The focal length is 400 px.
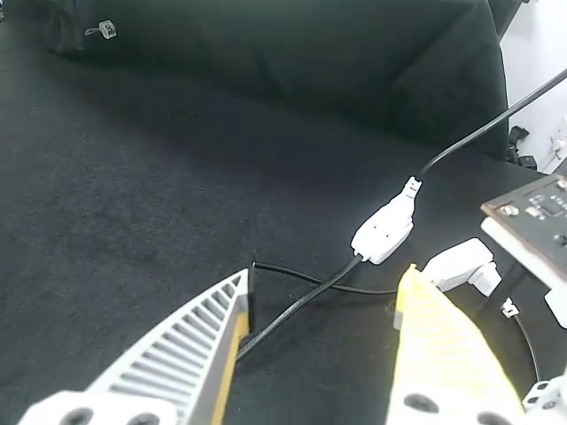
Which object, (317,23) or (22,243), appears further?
(317,23)

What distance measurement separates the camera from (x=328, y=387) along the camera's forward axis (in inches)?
9.59

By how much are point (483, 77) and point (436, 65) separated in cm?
4.3

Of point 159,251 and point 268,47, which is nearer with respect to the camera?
point 159,251

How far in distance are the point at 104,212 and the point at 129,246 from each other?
39mm

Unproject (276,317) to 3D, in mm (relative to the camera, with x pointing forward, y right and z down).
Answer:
(268, 2, 73)

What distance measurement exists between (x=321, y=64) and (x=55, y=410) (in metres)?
0.393

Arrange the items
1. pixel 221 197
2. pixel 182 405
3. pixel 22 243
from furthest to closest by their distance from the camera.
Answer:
pixel 221 197 → pixel 22 243 → pixel 182 405

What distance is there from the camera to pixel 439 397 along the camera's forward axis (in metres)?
0.078

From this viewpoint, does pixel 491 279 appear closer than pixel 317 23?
Yes

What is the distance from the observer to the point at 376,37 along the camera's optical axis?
14.52 inches

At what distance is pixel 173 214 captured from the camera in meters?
0.315

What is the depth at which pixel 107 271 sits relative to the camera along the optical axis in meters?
0.273

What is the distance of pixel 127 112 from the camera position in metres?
0.394

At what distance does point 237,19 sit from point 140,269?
265 mm

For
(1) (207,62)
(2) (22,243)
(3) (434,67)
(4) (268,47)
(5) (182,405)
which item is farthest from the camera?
(1) (207,62)

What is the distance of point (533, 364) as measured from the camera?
27.9 centimetres

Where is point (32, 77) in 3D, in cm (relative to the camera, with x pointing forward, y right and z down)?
(41.0, -24.5, -13.2)

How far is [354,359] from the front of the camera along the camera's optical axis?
25.9 centimetres

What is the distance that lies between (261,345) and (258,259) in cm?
6.6

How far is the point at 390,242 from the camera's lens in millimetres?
312

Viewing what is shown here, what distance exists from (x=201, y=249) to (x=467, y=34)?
0.286 m

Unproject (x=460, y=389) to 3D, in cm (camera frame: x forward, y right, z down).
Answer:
(8.2, 3.8, 3.7)
